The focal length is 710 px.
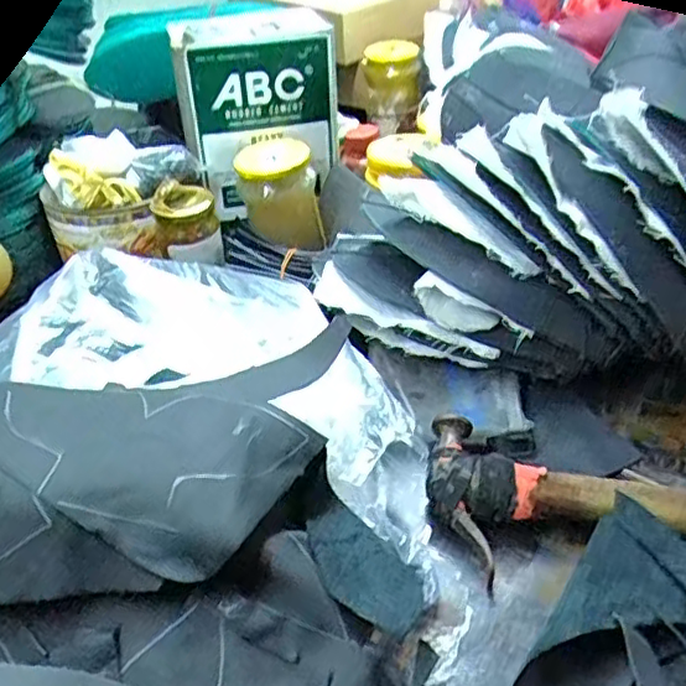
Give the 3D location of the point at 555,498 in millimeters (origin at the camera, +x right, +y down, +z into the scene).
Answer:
(139, 102, 462)

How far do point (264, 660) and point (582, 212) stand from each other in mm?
364

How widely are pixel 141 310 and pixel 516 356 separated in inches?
11.46

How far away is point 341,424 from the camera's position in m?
0.468

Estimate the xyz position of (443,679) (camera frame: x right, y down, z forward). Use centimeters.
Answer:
(5.7, 19.0, 39.9)

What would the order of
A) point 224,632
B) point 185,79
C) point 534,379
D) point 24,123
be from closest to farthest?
point 224,632 < point 534,379 < point 185,79 < point 24,123

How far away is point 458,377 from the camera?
1.879ft

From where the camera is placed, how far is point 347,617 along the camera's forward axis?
0.387m

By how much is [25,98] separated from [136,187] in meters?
0.221

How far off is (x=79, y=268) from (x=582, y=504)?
0.400 metres

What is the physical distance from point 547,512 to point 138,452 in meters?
0.262

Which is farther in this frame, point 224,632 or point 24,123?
point 24,123

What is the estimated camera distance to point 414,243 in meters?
0.559

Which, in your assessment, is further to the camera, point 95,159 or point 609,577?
point 95,159

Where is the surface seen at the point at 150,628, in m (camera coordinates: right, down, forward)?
(-0.105, 0.156, 0.385)

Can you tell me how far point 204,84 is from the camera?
670mm

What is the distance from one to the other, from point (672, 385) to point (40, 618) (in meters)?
0.473

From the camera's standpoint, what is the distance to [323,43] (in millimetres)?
673

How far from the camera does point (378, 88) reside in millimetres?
962

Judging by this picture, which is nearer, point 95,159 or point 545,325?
point 545,325

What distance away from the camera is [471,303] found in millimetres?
541

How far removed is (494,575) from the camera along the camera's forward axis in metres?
0.454

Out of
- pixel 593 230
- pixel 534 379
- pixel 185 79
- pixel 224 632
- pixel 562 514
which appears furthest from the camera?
pixel 185 79
